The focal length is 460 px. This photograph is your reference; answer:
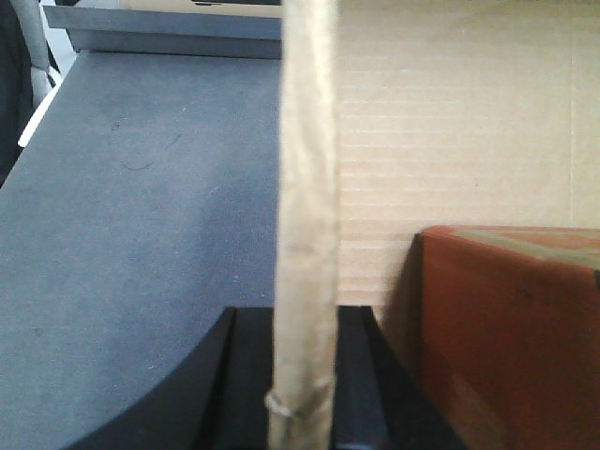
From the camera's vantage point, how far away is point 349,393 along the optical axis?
75 mm

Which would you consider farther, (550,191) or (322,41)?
(550,191)

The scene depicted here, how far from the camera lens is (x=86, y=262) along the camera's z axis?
0.544 m

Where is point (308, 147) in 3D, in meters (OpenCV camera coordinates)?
(0.003, -0.008, 0.070)

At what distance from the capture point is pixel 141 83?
0.761 meters

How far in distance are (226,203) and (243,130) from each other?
14.6cm

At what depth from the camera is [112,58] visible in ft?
2.634

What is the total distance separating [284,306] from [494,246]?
119 mm

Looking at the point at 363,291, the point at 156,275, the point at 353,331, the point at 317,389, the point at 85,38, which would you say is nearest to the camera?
the point at 317,389

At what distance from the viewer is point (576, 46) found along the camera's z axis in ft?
0.837

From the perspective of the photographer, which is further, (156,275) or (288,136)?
(156,275)

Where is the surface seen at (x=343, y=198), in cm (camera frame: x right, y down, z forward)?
(2.8, -0.2, 24.1)

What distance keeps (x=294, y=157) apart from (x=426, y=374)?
7.71 inches

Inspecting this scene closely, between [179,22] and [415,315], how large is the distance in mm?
682

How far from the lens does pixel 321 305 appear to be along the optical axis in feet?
0.227

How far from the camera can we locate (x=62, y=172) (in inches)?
25.10

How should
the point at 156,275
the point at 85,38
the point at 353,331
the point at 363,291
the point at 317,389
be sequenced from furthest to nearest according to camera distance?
1. the point at 85,38
2. the point at 156,275
3. the point at 363,291
4. the point at 353,331
5. the point at 317,389

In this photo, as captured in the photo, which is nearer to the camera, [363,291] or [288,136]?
[288,136]

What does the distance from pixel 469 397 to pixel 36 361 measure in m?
0.432

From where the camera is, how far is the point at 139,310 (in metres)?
0.508

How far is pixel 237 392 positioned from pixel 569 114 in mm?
253

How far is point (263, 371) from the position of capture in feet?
0.276

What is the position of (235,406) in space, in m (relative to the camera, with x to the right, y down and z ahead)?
(-0.009, 0.034, 0.077)
